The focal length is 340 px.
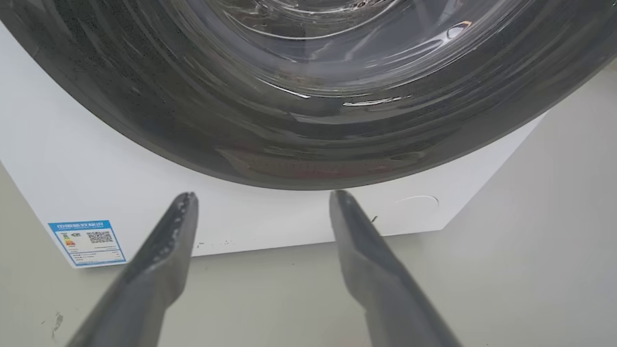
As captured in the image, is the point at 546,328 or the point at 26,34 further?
the point at 546,328

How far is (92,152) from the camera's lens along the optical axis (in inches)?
12.39

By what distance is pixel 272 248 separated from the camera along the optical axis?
0.587m

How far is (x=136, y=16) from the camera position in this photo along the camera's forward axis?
0.221 metres

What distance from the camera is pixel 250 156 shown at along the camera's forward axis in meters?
0.314

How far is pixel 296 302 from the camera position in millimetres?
528

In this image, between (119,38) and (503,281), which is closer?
(119,38)

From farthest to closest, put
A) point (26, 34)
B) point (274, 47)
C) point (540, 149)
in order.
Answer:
1. point (540, 149)
2. point (274, 47)
3. point (26, 34)

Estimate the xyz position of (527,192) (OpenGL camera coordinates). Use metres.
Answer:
(0.471, -0.042, -0.767)

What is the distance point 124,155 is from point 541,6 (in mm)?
395

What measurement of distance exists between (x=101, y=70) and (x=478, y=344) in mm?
602

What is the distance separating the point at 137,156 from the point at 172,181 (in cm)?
5.2

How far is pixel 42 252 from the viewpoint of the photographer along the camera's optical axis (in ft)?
1.671

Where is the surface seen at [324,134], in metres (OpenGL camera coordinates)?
(0.015, 0.037, -0.325)

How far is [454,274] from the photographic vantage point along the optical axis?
0.606 m

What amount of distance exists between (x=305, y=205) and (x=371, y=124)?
18.5cm

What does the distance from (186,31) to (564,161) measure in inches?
36.82

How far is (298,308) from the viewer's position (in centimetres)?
52.2

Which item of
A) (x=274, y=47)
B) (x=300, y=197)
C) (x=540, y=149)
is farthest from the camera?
(x=540, y=149)

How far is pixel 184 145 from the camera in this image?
0.941 feet

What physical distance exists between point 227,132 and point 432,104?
0.625 feet

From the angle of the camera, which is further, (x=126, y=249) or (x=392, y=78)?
(x=126, y=249)

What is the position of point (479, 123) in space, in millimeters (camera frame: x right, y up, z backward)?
(166, 48, -345)
